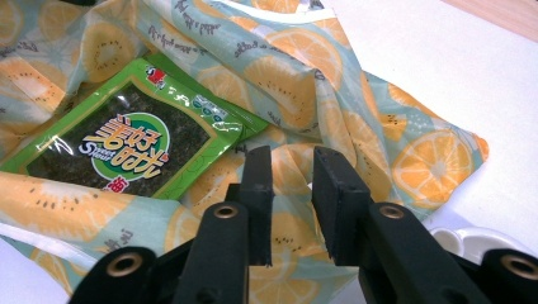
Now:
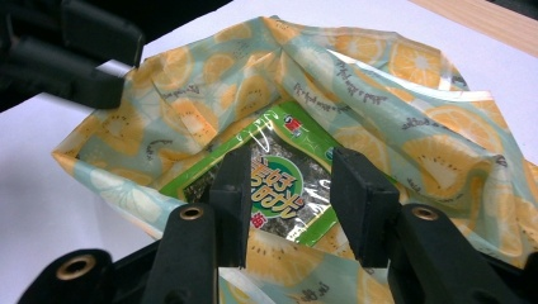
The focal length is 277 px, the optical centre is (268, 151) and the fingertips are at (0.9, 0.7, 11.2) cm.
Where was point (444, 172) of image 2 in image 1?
[281, 98]
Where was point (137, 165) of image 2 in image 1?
out of view
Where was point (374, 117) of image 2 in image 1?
[213, 49]
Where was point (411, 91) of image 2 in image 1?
[256, 18]
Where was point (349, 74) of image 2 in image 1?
[187, 4]
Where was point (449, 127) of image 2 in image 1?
[282, 48]
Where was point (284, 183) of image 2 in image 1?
[148, 140]
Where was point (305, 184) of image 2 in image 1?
[170, 138]
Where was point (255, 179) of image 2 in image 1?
[116, 141]
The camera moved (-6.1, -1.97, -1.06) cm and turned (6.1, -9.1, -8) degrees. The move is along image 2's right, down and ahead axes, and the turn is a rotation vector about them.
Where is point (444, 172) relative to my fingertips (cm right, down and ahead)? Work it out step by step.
In image 1: (281, 98)
Lens distortion: small
Corrected for the turn = (281, 98) rotated by (-6.1, 9.1, 8) degrees = (331, 133)
Shift in x = 331 − 444 = -113 px
Pixels from centre = 331 − 268 = 63 px
Depth = (focal length × move right − pixels from centre × move ahead) / shift = (277 × (-6.1) − 63 × (-1.06)) / (-113) = (-1689.7 − (-66.78)) / (-113) = -1622.92 / (-113) = 14.4 cm
Right of the camera = (x − centre x) × depth / focal length = (444 − 268) × 14.4 / 277 = 9.1 cm
Down from the camera = (y − centre y) × depth / focal length = (172 − 151) × 14.4 / 277 = 1.1 cm
From the fingertips = (right, down, depth) − fingertips = (9.1, 1.1, 14.4) − (0.9, 0.7, 11.2) = (8.2, 0.4, 3.2) cm
Between the fingers? no
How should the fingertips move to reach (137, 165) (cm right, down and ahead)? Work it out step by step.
In image 1: out of view, so can't triangulate
Depth ≈ 21.3 cm
Right of the camera = (x − centre x) × depth / focal length = (137 − 268) × 21.3 / 277 = -10.1 cm
Down from the camera = (y − centre y) × depth / focal length = (165 − 151) × 21.3 / 277 = 1.1 cm
From the fingertips = (right, down, depth) − fingertips = (-10.1, 1.1, 21.3) − (0.9, 0.7, 11.2) = (-11.0, 0.4, 10.1) cm
Between the fingers? no
